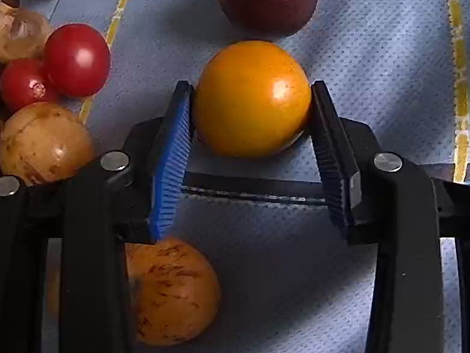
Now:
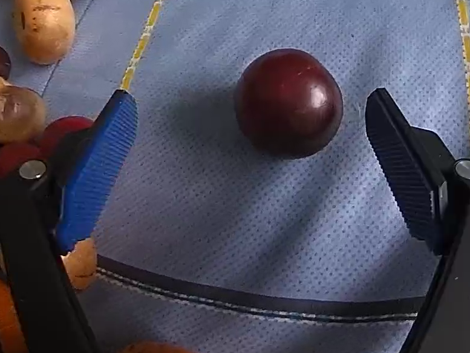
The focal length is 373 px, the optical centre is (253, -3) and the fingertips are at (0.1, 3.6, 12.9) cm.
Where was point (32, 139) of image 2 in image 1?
[38, 55]
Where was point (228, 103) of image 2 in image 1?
[215, 1]
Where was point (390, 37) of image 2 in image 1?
out of view
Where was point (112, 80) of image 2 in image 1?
out of view
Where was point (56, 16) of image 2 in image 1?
out of view
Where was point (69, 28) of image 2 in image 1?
out of view
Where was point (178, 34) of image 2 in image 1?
out of view
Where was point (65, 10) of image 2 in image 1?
out of view
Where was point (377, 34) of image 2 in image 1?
out of view
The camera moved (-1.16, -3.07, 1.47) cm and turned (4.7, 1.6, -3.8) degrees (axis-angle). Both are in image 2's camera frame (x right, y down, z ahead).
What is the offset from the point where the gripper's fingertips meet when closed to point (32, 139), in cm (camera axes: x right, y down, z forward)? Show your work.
Match in image 1: (38, 55)
Lens distortion: too large to triangulate
Estimated depth ≈ 14.1 cm
Right of the camera ≈ -10.2 cm
Down from the camera ≈ 6.5 cm
From the fingertips = (right, down, depth) - fingertips = (-10.2, 6.5, 14.1) - (0.1, 3.6, 12.9) = (-10.3, 2.9, 1.2) cm
Between the fingers? no
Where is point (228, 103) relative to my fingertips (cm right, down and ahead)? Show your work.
Match in image 1: (215, 1)
Lens distortion: small
Without the rotation = (215, 1) rotated by (-4.7, -1.6, 3.8) degrees = (203, 29)
Disparity in y = 29 - 103 = -74 px
Pixels from centre = 29 - (-3) = 32 px
Depth = (focal length · move down - pixels from centre · move ahead) / disparity = (373 · (-3.07) - 32 · 1.47) / (-74) = (-1145.11 - 47.04) / (-74) = -1192.15 / (-74) = 16.1 cm
Right of the camera = (x - centre x) · depth / focal length = (228 - 253) · 16.1 / 373 = -1.1 cm
Down from the camera = (y - centre y) · depth / focal length = (103 - (-3)) · 16.1 / 373 = 4.6 cm
From the fingertips = (right, down, depth) - fingertips = (-1.1, 4.6, 16.1) - (0.1, 3.6, 12.9) = (-1.2, 1.0, 3.2) cm
Between the fingers? no
